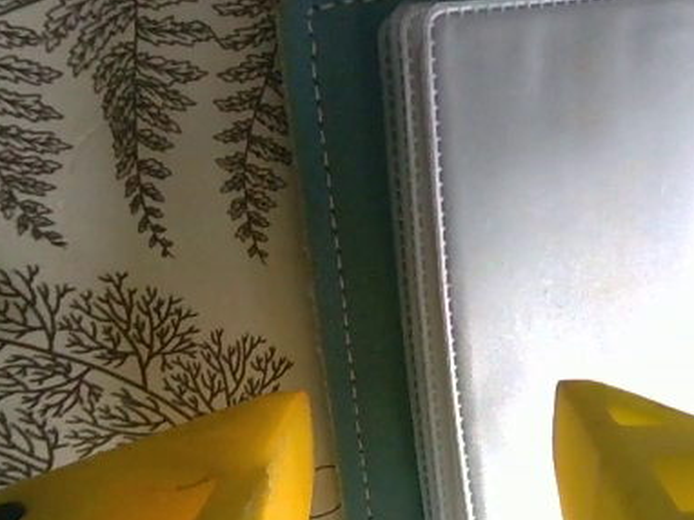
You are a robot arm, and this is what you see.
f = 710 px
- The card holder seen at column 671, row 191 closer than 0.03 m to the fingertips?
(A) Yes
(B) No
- B
